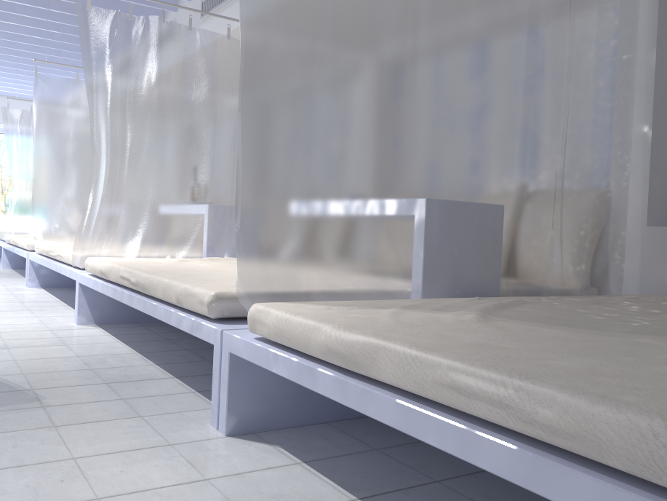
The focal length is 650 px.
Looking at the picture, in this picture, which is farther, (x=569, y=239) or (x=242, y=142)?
(x=569, y=239)

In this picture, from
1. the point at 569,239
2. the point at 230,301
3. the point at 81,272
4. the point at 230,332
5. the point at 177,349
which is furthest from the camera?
the point at 81,272

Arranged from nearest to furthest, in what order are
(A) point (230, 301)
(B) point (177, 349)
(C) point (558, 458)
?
1. (C) point (558, 458)
2. (A) point (230, 301)
3. (B) point (177, 349)

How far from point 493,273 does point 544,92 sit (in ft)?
2.58

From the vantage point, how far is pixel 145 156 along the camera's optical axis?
398 cm

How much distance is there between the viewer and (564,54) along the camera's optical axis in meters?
2.68

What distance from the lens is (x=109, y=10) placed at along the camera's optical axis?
12.5ft

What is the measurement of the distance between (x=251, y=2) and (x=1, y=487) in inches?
56.2

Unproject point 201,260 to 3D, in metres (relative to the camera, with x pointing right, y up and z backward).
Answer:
(-0.74, -0.05, -3.62)

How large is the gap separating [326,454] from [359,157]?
3.10 ft

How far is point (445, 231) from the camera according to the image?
235 centimetres

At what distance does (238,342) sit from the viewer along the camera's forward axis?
5.99 ft

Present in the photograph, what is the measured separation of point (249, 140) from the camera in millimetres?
1963

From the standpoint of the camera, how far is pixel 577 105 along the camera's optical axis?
2.73 m

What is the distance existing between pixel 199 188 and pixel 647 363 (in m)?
3.38

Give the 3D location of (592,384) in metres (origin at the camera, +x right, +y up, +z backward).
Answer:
(0.39, -0.20, -0.96)

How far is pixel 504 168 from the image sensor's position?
255cm

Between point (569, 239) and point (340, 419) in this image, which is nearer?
point (340, 419)

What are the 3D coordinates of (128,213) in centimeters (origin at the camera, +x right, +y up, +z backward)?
(-125, 22, -396)

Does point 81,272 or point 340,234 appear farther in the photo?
point 81,272

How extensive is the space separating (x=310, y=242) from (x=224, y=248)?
233cm

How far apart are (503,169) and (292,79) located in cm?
99

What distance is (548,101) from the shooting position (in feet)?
8.71
